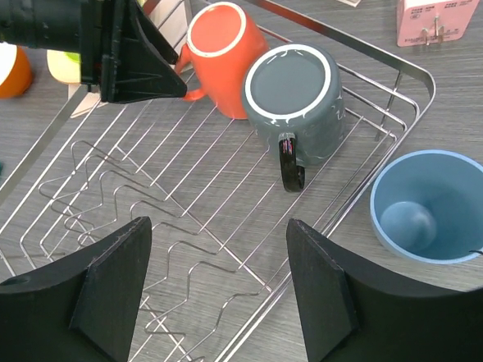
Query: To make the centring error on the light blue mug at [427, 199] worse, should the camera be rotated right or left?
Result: Left
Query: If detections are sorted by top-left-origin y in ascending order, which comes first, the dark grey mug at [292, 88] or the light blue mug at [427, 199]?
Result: The dark grey mug
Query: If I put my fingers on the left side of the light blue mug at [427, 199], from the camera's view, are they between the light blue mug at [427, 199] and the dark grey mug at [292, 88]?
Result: Yes
